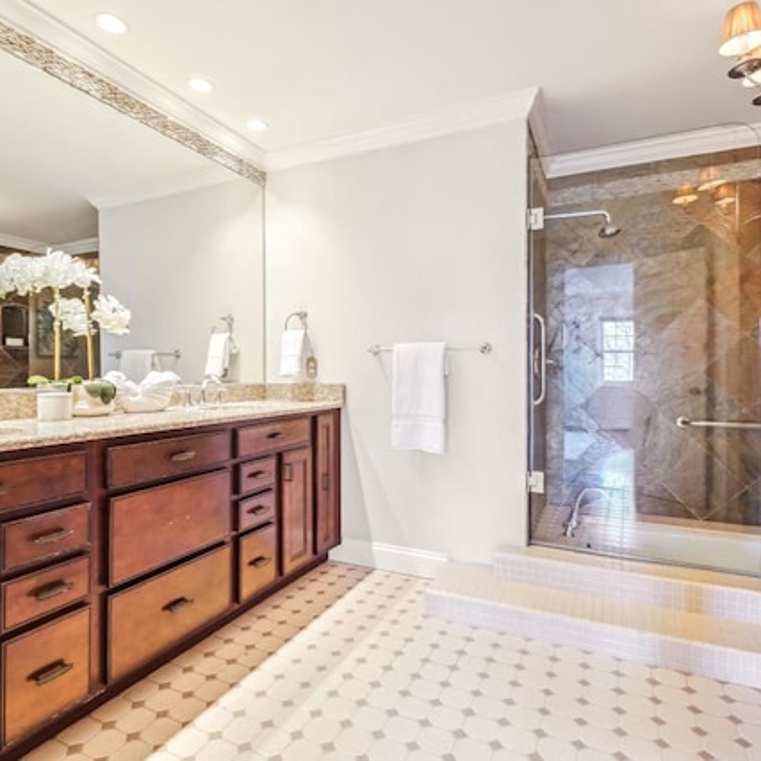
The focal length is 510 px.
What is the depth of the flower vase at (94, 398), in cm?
200.4
